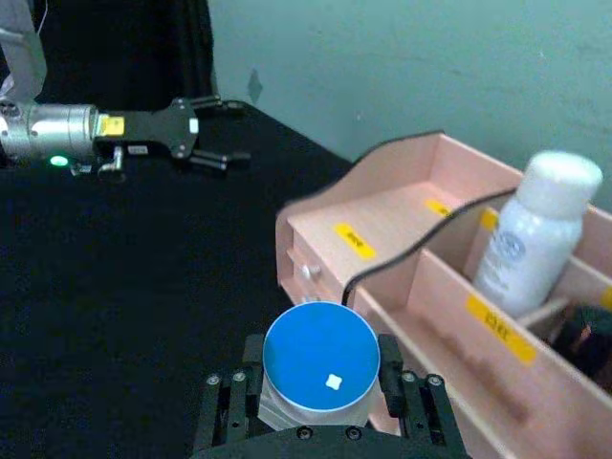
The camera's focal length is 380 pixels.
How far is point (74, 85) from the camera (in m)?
0.814
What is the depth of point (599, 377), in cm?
21.6
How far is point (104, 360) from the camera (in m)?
0.320
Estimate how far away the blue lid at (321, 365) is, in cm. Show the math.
Real span ≈ 4.2 cm
Edge pixels: (321, 302), (321, 409)
Span in the image = 409 - 302 = 107 px
Distance = focal length * real span / span in the image = 380 * 4.2 / 107 = 14.9 cm
